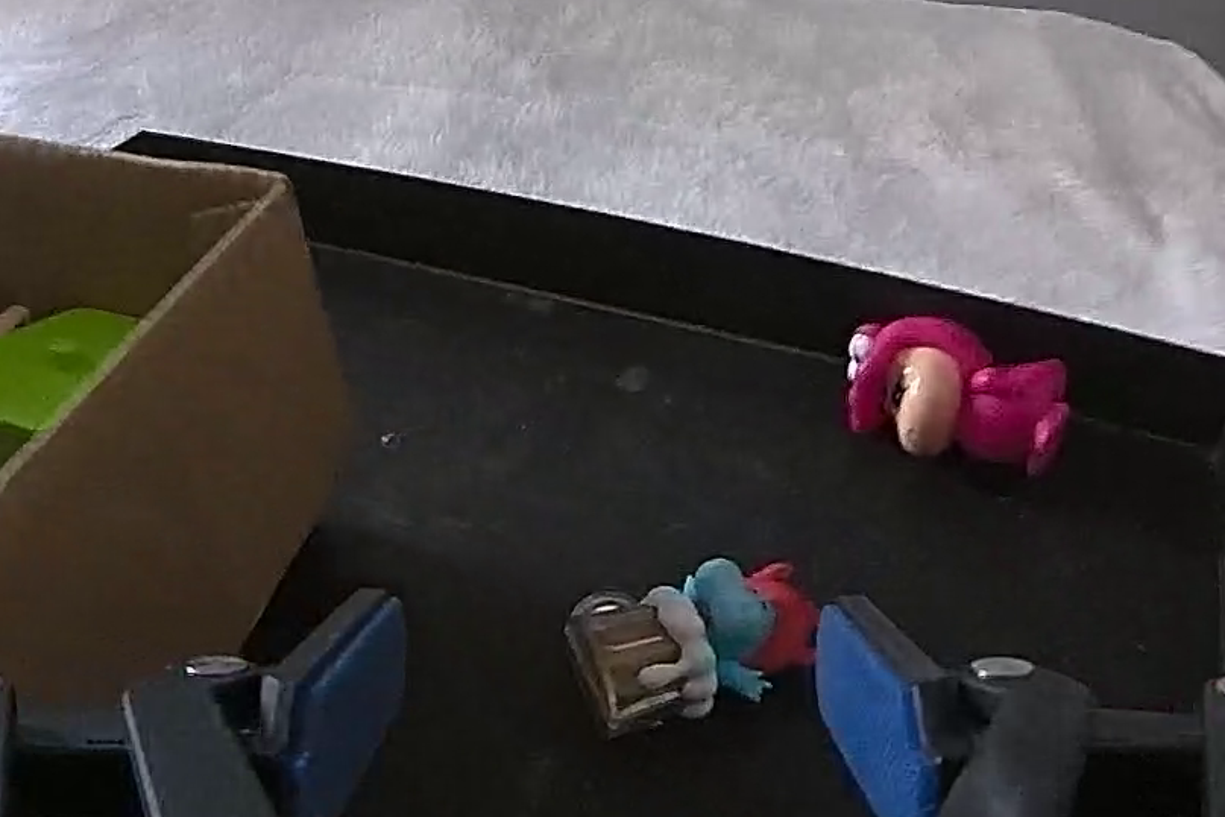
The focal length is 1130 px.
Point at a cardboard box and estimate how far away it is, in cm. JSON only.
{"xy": [201, 504], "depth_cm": 20.3}
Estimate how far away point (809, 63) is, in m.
0.496
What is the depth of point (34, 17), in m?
0.562
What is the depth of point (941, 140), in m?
0.443
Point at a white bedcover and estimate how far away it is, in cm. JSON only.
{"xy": [1154, 216], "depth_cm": 39.9}
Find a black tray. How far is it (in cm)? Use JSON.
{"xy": [589, 401], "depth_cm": 32.4}
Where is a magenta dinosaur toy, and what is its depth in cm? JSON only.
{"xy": [919, 374], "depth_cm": 29.3}
